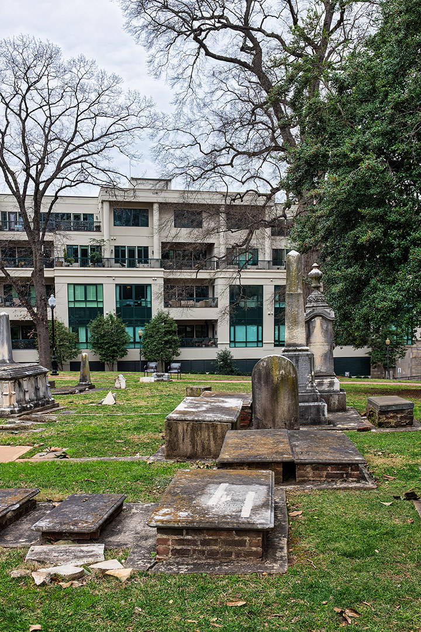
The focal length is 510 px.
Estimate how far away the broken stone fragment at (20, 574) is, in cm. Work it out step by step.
Edges: (9, 574), (31, 572)
Physical span ≈ 16.8 cm
Span in the image = √((31 − 9)² + (574 − 572)²) = 22 px
Depth = focal length × physical span / span in the image = 510 × 16.8 / 22 = 389.5 cm
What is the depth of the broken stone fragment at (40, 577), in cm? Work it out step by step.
Edges: (31, 576), (51, 576)
Physical span ≈ 14.7 cm
Span in the image = 51 − 31 = 20 px
Depth = focal length × physical span / span in the image = 510 × 14.7 / 20 = 374.9 cm
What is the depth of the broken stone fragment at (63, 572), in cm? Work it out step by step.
Edges: (37, 571), (84, 572)
Physical span ≈ 36.4 cm
Span in the image = √((84 − 37)² + (572 − 571)²) = 47 px
Depth = focal length × physical span / span in the image = 510 × 36.4 / 47 = 395.0 cm
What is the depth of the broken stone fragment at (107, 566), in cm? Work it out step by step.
Edges: (92, 570), (119, 562)
Physical span ≈ 23.2 cm
Span in the image = √((119 − 92)² + (570 − 562)²) = 28 px
Depth = focal length × physical span / span in the image = 510 × 23.2 / 28 = 422.6 cm
